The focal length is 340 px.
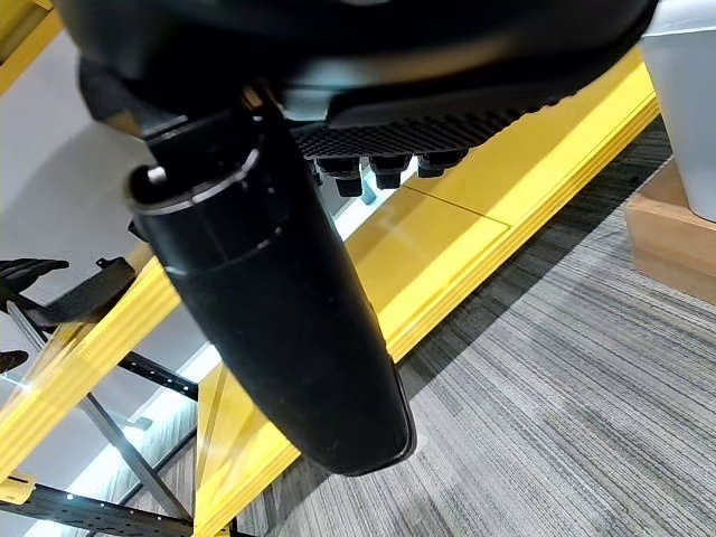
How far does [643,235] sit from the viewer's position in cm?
56.6

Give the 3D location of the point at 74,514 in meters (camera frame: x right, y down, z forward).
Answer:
(-0.488, 0.414, 0.582)

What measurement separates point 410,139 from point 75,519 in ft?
2.77

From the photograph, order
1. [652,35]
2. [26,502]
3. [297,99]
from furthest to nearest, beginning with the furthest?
[26,502] > [652,35] > [297,99]

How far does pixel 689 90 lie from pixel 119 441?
3.406 feet

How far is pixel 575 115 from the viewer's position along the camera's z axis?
28.74 inches

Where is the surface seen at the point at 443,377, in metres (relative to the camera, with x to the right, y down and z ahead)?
(0.199, 0.229, 0.768)

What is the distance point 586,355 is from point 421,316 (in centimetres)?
30.1

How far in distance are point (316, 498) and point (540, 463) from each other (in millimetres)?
504

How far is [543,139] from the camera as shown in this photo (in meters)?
0.75

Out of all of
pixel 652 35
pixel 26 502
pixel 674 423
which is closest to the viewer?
pixel 652 35

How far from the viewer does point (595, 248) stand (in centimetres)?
72.5

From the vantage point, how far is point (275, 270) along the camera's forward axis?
0.221 ft

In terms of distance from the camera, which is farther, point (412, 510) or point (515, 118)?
point (412, 510)

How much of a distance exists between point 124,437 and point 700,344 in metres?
1.06

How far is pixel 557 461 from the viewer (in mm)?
550

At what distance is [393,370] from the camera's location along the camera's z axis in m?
0.10

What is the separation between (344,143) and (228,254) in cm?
4.0

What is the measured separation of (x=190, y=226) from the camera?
61 mm

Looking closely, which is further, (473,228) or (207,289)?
(473,228)

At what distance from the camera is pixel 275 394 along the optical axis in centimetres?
7.8

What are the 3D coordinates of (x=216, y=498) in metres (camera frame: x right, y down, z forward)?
(-0.289, 0.462, 0.706)

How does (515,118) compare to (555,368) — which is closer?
(515,118)
